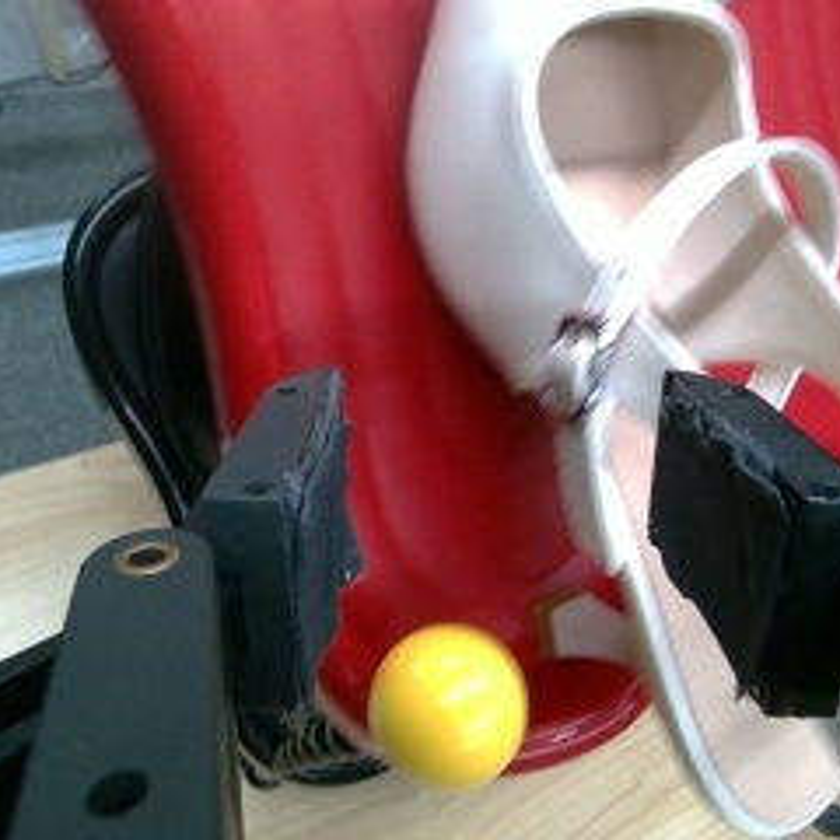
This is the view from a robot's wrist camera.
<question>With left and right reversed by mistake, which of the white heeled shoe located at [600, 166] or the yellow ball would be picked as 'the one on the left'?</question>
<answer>the white heeled shoe</answer>
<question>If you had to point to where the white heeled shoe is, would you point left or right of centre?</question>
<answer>right</answer>
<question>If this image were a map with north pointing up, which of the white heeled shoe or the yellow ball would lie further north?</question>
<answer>the white heeled shoe</answer>
